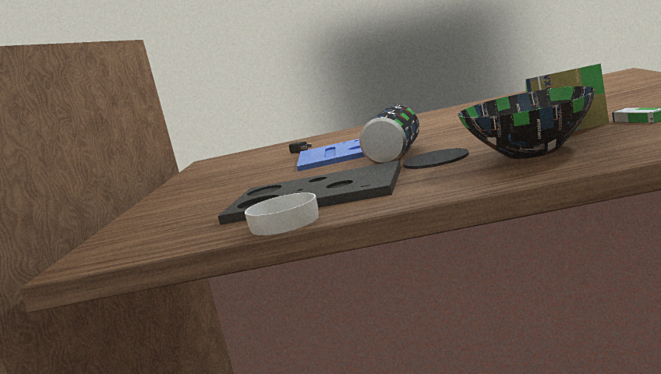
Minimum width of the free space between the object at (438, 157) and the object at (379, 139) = 1.1 centimeters
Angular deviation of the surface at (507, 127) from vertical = 29 degrees
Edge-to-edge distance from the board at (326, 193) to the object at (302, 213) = 0.7 centimeters
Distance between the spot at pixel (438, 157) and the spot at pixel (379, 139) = 8.7 centimeters
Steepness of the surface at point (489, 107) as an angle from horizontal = 69 degrees
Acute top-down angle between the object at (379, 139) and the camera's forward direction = 19 degrees
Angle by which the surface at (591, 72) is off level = 90 degrees
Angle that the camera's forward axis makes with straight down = 78 degrees
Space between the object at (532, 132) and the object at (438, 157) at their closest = 4.0 centimeters
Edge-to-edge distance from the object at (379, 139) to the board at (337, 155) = 1.2 centimeters
